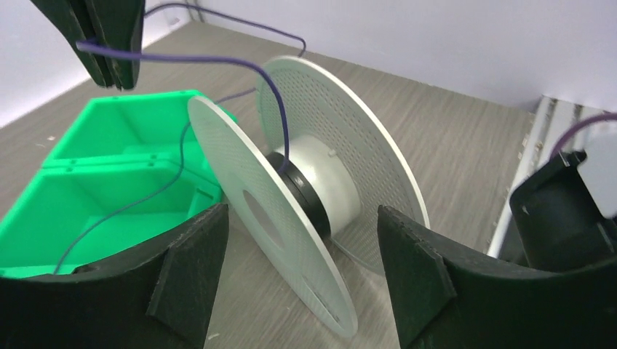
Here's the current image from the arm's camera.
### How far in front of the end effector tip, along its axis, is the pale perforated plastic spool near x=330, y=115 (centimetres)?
7.2

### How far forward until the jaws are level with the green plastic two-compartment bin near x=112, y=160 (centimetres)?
13.8

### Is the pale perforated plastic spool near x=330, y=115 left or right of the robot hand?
right

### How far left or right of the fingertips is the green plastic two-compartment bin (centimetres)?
left by 20.0

